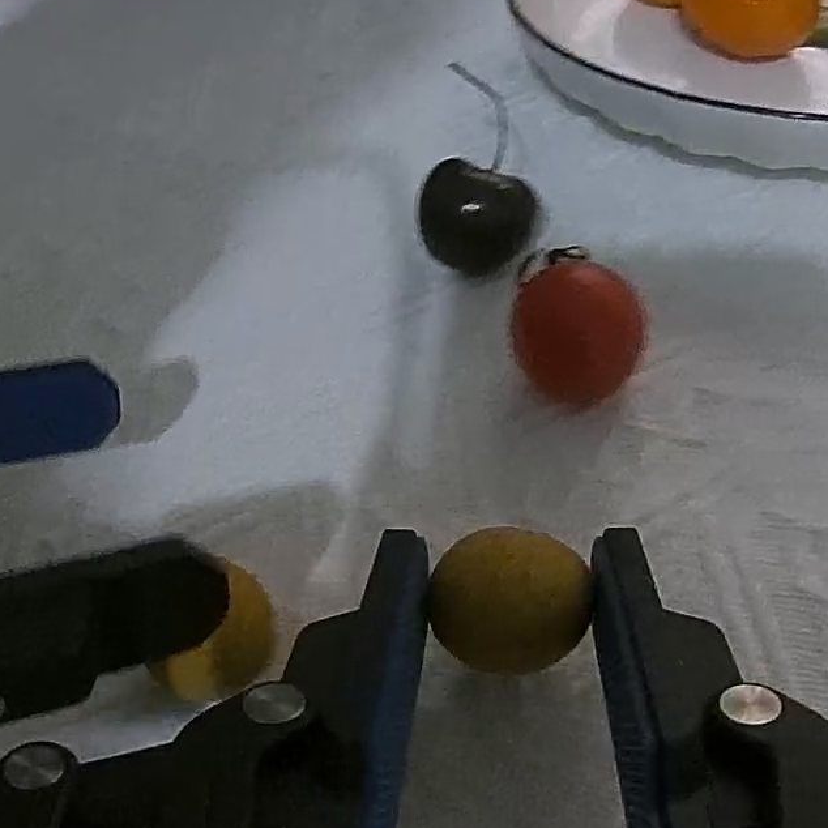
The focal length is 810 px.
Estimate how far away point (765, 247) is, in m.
0.185
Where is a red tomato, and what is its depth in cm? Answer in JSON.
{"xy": [577, 327], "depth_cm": 14.9}
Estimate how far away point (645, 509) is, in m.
0.144
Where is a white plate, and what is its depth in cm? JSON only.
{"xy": [594, 37], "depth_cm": 25.1}
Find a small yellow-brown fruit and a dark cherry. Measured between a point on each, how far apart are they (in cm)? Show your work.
Small yellow-brown fruit: pixel (509, 598), depth ≈ 11.0 cm
Dark cherry: pixel (474, 217), depth ≈ 17.9 cm
Gap in the image plane ≈ 6.4 cm
Depth gap = 17.9 - 11.0 = 6.9 cm
Total distance = √(gap in the image plane² + depth gap²) = √(6.4² + 6.9²) = 9.4 cm
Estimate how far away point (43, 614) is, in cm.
8.6
